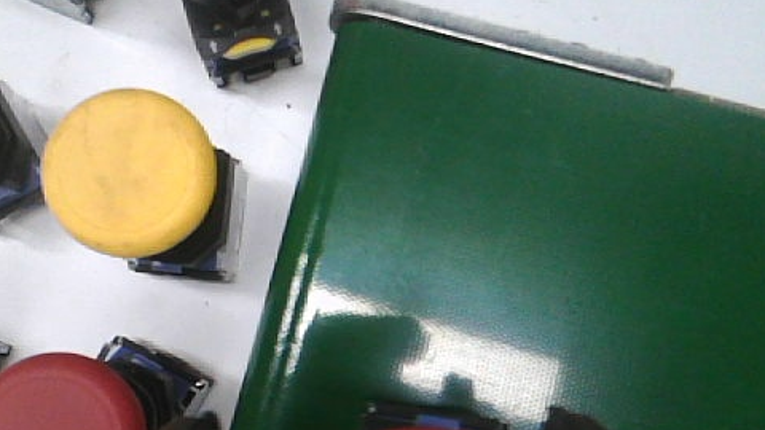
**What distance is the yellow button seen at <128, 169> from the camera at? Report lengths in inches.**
6.8 in.

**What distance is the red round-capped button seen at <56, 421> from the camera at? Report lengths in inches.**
6.6 in.

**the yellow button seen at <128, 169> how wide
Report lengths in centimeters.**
3.7 cm.

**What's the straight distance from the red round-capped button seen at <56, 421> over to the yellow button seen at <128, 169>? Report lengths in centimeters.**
5.7 cm.

